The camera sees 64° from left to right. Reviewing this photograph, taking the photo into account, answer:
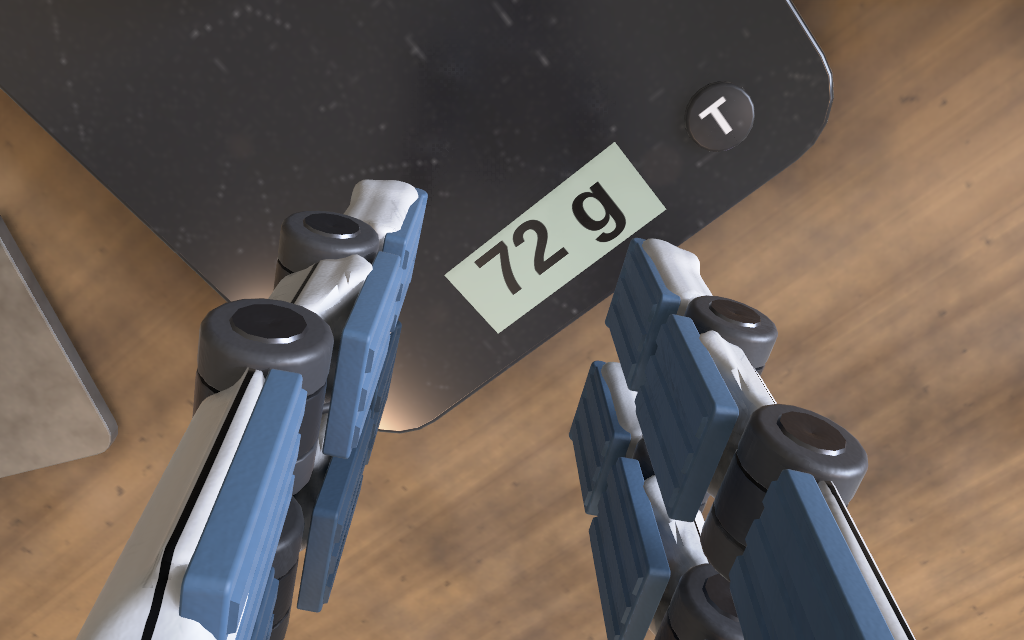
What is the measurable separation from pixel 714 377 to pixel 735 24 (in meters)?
0.127

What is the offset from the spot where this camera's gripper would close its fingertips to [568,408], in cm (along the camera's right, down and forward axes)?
(2.0, 2.1, 12.4)

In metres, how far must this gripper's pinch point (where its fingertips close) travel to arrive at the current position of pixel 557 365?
0.118

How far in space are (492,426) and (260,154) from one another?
0.380 feet

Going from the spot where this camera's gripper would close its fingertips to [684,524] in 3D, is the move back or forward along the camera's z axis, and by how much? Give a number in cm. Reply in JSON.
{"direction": "back", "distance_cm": 2.0}

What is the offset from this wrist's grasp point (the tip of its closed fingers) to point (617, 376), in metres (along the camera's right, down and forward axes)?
(0.023, 0.002, 0.015)

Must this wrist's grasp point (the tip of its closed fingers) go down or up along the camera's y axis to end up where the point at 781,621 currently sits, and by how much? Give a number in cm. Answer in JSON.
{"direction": "down", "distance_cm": 2.3}

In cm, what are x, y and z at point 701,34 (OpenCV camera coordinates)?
(4.8, -7.2, 20.5)

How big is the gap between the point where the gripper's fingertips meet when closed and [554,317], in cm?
9.1

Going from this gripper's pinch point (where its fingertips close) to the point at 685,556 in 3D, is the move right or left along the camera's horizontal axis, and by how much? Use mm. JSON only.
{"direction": "right", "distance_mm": 28}

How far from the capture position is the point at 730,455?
0.114 m

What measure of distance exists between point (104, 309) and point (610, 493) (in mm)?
189

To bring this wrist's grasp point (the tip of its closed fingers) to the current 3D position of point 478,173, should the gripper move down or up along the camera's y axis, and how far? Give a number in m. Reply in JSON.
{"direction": "up", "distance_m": 0.048}

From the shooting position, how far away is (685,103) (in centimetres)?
21.2

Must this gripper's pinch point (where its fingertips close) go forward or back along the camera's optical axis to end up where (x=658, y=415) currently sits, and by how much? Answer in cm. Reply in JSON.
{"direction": "back", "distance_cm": 2.4}

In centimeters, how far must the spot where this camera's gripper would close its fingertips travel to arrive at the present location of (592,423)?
2.5

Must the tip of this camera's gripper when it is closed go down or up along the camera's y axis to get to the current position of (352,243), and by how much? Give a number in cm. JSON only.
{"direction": "up", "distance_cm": 2.0}

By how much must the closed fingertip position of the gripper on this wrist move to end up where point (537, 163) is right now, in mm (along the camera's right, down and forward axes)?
(8, -51, 70)

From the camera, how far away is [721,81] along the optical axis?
20.9 cm

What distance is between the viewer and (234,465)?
0.073 meters
